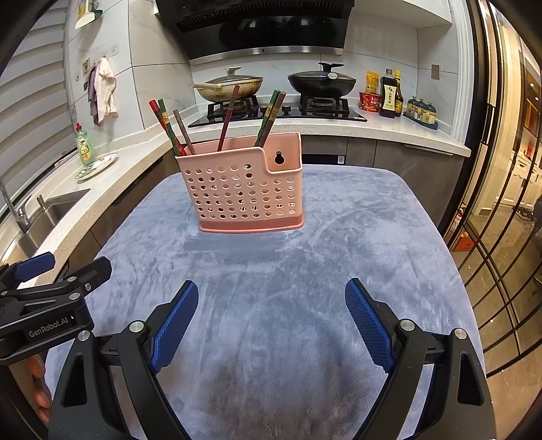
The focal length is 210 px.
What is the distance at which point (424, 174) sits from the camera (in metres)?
0.727

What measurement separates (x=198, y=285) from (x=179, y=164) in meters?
0.180

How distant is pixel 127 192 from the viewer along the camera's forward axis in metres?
0.498

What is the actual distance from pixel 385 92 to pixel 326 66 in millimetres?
323

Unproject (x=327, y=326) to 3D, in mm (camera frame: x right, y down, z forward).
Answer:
(62, 113, 214)

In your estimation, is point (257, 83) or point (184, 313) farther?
point (257, 83)

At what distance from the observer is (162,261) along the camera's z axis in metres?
0.314

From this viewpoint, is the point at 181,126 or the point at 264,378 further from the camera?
the point at 181,126

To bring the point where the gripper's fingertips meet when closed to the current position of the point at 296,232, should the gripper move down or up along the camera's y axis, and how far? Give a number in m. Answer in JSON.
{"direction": "up", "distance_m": 0.028}

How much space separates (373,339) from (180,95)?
4.238 ft

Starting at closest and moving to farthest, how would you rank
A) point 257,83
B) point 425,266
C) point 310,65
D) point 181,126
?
point 425,266, point 181,126, point 257,83, point 310,65

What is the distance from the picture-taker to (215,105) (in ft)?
2.862

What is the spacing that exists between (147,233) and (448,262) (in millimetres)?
561

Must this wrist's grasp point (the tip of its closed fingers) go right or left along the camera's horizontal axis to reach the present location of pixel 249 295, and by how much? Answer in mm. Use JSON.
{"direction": "left", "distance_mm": 31}

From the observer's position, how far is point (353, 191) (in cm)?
42.1

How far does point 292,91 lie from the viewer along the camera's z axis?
105.7cm

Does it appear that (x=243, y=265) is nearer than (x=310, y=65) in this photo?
Yes

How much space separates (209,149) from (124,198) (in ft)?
1.197

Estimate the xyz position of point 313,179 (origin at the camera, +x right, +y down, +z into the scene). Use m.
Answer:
(0.095, -0.108, 0.465)

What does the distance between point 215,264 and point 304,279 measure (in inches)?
5.17

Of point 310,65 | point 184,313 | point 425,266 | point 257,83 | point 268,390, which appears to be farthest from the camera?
point 310,65

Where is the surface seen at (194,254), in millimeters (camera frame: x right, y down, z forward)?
(-126, 44, 322)

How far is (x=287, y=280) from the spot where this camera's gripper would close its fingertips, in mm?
147

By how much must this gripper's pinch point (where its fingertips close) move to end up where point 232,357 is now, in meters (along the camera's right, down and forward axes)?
(-0.045, 0.107, 0.067)

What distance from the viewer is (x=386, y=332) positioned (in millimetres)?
71

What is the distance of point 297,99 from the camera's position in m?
1.058

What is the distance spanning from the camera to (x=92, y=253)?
379 mm
